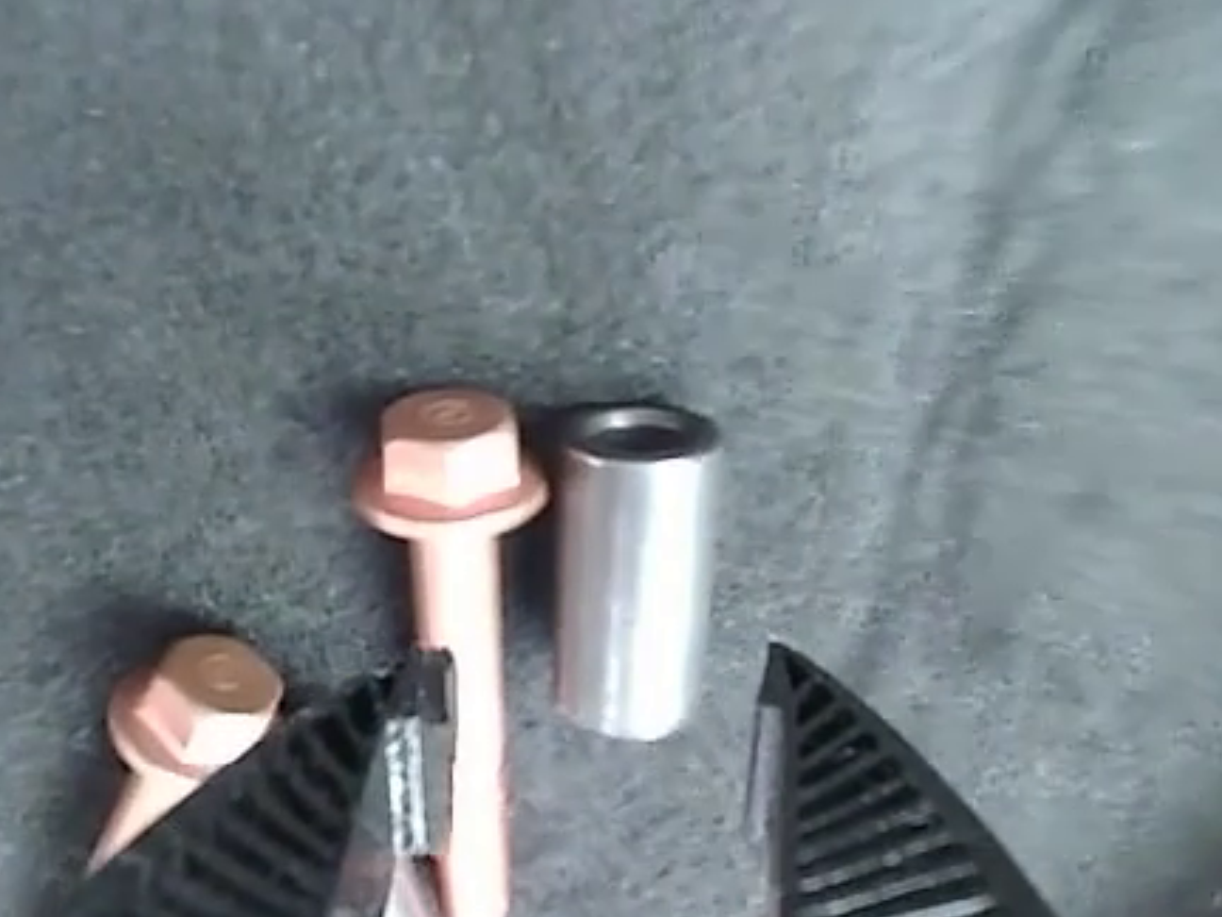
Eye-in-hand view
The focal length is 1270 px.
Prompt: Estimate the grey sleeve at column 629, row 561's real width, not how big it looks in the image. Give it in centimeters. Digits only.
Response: 1.7

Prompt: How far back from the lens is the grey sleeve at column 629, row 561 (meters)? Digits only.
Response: 0.138

